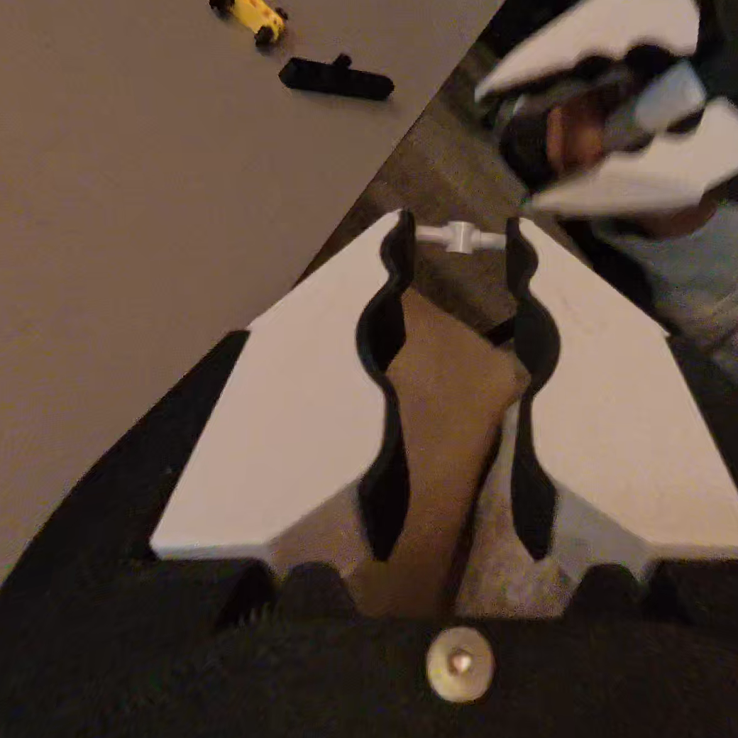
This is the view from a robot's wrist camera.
Q: I need to know which is nearer the camera, point (405,177) or point (726,607). Answer in a sentence.
A: When point (405,177) and point (726,607) are compared by distance to the camera, the closer is point (726,607).
Q: Looking at this photo, what's the depth of point (374,120)? Answer in a sentence.
A: Along the camera's viewing axis, point (374,120) is 8.7 inches out.
Q: What distance is there between point (726,607) and point (374,120)? Answer in a sentence.
A: Point (726,607) and point (374,120) are 8.2 inches apart.
Q: Estimate the distance that separates point (262,246) and point (405,177). Answer in a sentence.
A: From point (262,246) to point (405,177) it is 55.3 inches.
Q: What's the distance to point (453,294) from the camera position? Answer in a sentence.
A: Seen from the camera, point (453,294) lies at a depth of 56.0 inches.
